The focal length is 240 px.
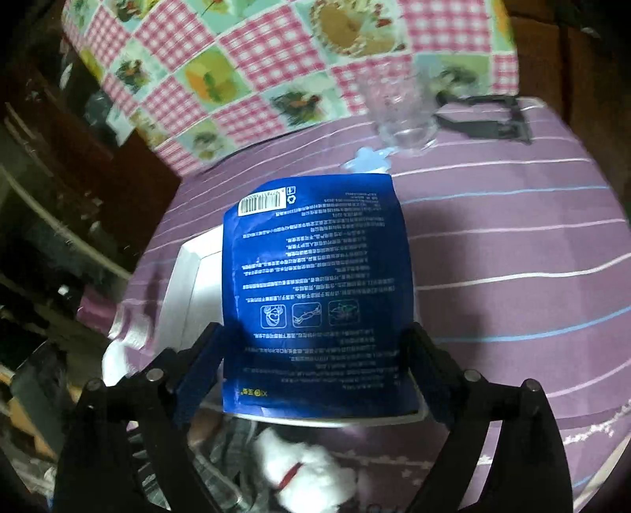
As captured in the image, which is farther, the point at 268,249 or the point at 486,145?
the point at 486,145

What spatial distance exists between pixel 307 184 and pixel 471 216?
14.7 cm

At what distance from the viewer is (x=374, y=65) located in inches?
9.95

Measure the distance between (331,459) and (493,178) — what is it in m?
0.268

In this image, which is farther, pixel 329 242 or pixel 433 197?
pixel 433 197

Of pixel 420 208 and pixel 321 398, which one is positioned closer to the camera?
pixel 321 398

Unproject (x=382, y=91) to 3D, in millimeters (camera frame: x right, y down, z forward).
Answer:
(68, -164, 188)

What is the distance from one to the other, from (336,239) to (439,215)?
128mm

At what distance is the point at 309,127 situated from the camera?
390 millimetres

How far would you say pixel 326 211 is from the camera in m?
0.119

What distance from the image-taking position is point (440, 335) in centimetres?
14.4

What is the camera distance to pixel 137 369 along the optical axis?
28.3 cm

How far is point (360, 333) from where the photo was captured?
0.102m

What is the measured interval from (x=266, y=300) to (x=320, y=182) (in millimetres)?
68

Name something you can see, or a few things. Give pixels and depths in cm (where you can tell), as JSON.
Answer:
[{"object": "glass", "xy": [402, 118]}, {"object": "blue pouch", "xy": [316, 292], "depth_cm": 10.9}]

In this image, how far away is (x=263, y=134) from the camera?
421 mm

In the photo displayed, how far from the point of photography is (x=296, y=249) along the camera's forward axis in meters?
0.116

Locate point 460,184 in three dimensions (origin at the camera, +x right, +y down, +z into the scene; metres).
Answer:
(0.141, -0.072, 0.193)
